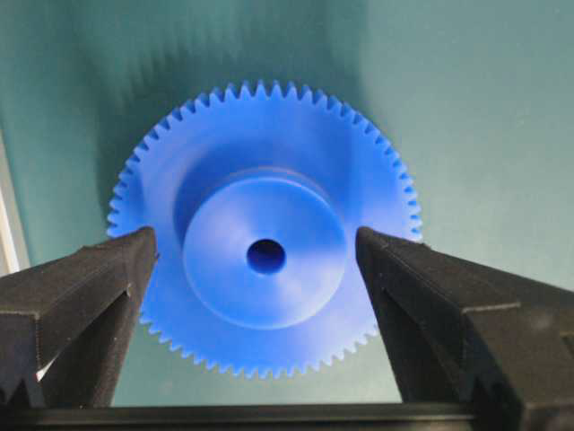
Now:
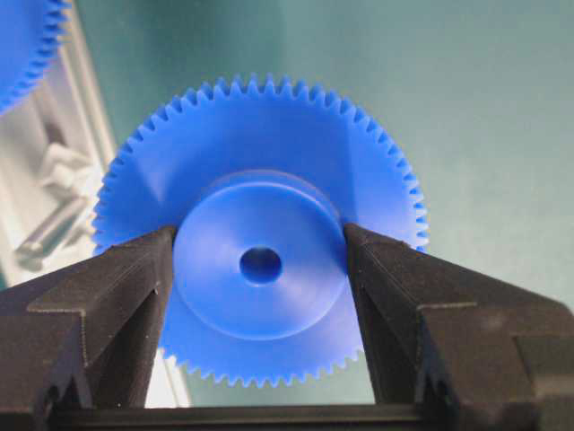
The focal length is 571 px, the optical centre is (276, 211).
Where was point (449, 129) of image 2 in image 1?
[478, 133]
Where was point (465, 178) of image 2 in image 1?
[490, 205]
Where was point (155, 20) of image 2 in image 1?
out of view
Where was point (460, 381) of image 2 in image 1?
on the gripper
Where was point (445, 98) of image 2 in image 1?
[478, 86]
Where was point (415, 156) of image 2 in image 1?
[426, 167]
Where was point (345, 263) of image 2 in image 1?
moved
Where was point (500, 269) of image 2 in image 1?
hidden
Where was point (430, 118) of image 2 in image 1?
[454, 114]
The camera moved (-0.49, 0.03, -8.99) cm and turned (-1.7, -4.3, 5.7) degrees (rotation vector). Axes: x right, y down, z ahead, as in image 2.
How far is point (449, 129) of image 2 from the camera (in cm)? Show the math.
Match in image 1: (478, 133)
Lens distortion: small
Without the rotation = (478, 133) rotated by (1.7, 4.3, -5.7) degrees = (519, 91)
Disparity in x = 519 - 449 = 70 px
Pixels from centre = 519 - 276 = 243 px
Depth = (focal length · move right - pixels from centre · move ahead) / disparity = (571 · (-0.49) - 243 · (-8.99)) / 70 = (-279.79 - (-2184.57)) / 70 = 1904.78 / 70 = 27.2 cm
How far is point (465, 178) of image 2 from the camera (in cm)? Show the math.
Match in image 1: (490, 205)
Lens distortion: small
Without the rotation = (490, 205) rotated by (1.7, 4.3, -5.7) degrees = (538, 163)
Disparity in x = 538 - 465 = 73 px
Pixels from centre = 538 - 276 = 262 px
Depth = (focal length · move right - pixels from centre · move ahead) / disparity = (571 · (-0.49) - 262 · (-8.99)) / 73 = (-279.79 - (-2355.38)) / 73 = 2075.59 / 73 = 28.4 cm
